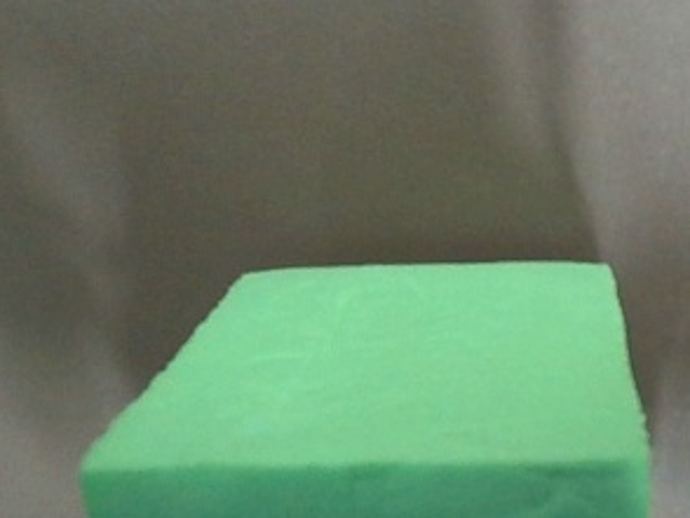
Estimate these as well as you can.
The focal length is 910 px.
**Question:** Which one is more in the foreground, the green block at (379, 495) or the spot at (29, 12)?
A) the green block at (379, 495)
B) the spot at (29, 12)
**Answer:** A

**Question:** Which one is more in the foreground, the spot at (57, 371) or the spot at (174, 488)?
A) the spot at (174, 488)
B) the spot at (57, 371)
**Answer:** A

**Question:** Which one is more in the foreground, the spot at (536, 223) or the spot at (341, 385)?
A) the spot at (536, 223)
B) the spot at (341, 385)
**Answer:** B

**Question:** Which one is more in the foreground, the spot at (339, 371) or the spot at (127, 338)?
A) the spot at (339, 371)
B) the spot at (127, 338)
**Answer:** A

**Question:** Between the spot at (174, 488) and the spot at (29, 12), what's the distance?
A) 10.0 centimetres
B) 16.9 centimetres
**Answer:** A

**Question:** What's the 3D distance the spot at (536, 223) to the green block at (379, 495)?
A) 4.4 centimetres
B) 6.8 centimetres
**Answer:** B

